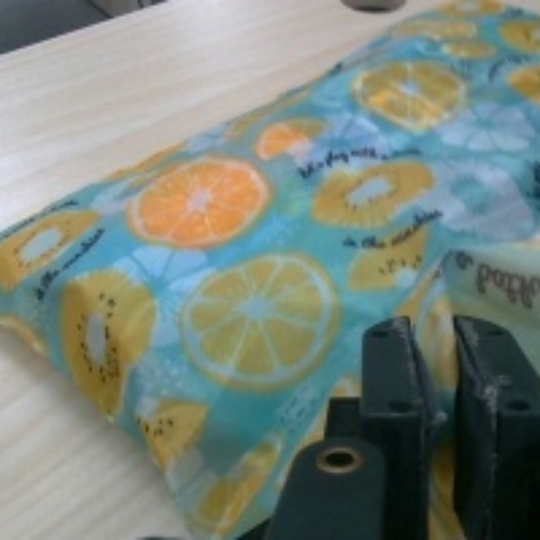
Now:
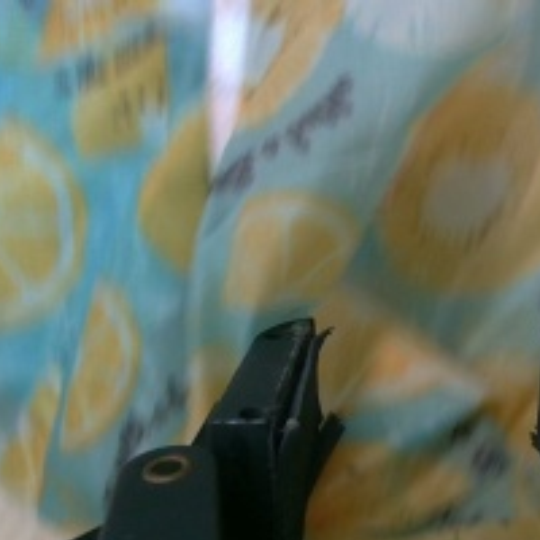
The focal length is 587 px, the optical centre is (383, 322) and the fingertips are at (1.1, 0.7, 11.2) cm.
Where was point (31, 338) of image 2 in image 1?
[271, 405]
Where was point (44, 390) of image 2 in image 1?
[268, 448]
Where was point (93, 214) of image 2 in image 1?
[343, 328]
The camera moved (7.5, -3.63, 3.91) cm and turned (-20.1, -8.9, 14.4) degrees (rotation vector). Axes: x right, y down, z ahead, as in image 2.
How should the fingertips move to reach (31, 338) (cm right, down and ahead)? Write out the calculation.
In image 1: (271, 405)
Lens distortion: small
With the camera's turn undone = (271, 405) rotated by (20.1, 8.9, -14.4) degrees = (361, 213)
Parallax in x = 361 - 31 = 330 px
Pixels from centre = 361 - 383 = -22 px
Depth = (focal length × move right - pixels from centre × move ahead) / parallax = (587 × 7.5 - (-22) × 3.91) / 330 = (4402.5 - (-86.02)) / 330 = 4488.52 / 330 = 13.6 cm
Right of the camera = (x - centre x) × depth / focal length = (31 - 383) × 13.6 / 587 = -8.2 cm
Down from the camera = (y - centre y) × depth / focal length = (338 - 322) × 13.6 / 587 = 0.4 cm
From the fingertips = (right, down, depth) - fingertips = (-8.2, 0.4, 13.6) - (1.1, 0.7, 11.2) = (-9.3, -0.3, 2.4) cm
Is that point where the fingertips would close? no
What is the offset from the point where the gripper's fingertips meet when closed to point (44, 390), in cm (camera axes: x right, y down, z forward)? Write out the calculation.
In image 1: (268, 448)
Lens distortion: small
With the camera's turn undone = (268, 448) rotated by (20.1, 8.9, -14.4) degrees = (370, 254)
Parallax in x = 370 - 44 = 326 px
Pixels from centre = 370 - 383 = -13 px
Depth = (focal length × move right - pixels from centre × move ahead) / parallax = (587 × 7.5 - (-13) × 3.91) / 326 = (4402.5 - (-50.83)) / 326 = 4453.33 / 326 = 13.7 cm
Right of the camera = (x - centre x) × depth / focal length = (44 - 383) × 13.7 / 587 = -7.9 cm
Down from the camera = (y - centre y) × depth / focal length = (390 - 322) × 13.7 / 587 = 1.6 cm
From the fingertips = (right, down, depth) - fingertips = (-7.9, 1.6, 13.7) - (1.1, 0.7, 11.2) = (-9.0, 0.9, 2.5) cm
Is that point where the fingertips would close? no
